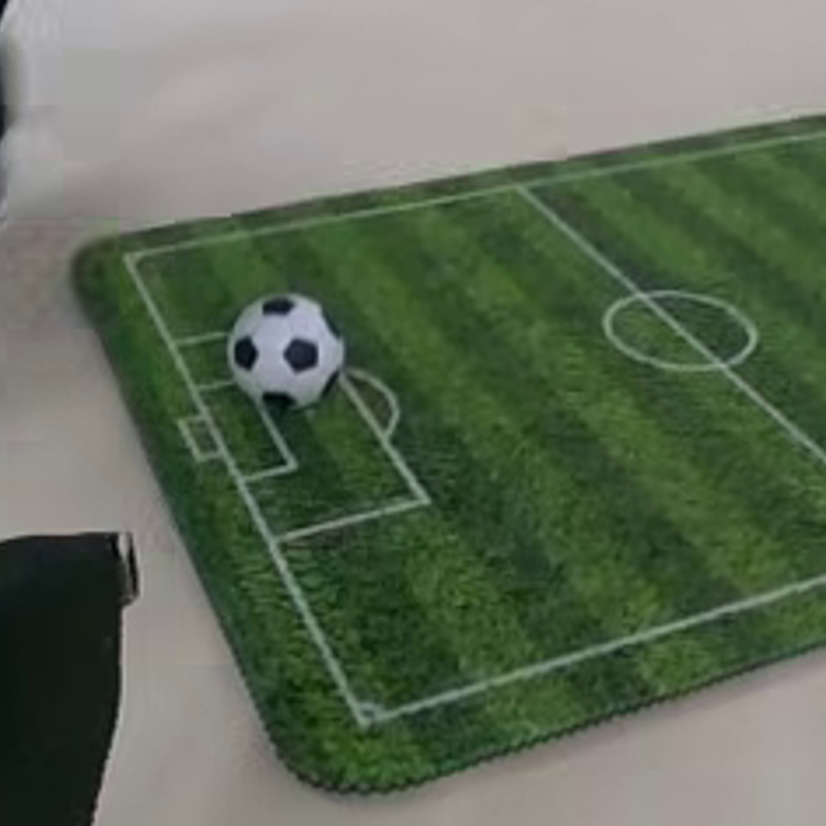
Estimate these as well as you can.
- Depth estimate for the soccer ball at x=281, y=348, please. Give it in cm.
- I'd estimate 27.5cm.
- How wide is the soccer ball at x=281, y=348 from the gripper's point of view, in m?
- My estimate is 0.023m.
